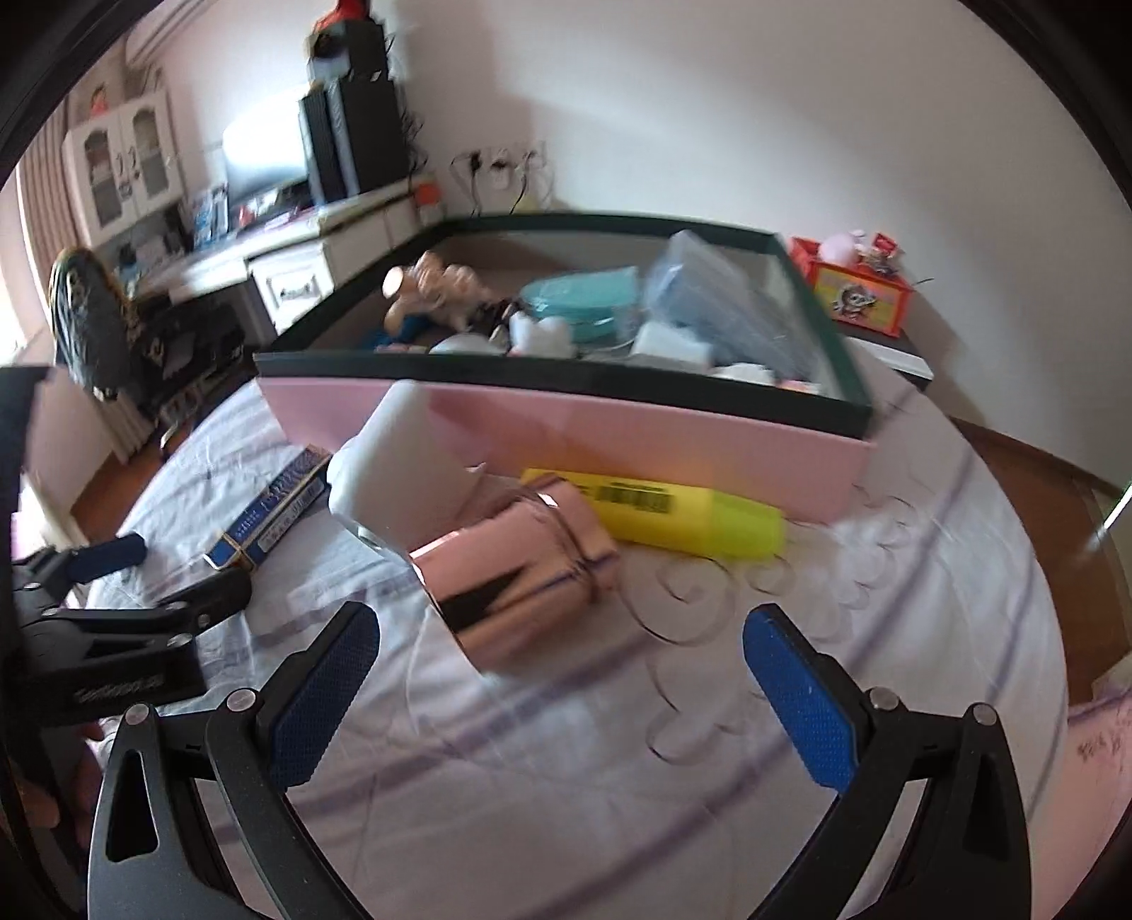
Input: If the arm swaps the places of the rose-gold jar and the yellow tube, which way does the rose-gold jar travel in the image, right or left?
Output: Right.
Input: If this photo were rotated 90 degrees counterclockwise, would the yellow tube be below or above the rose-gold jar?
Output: Above.
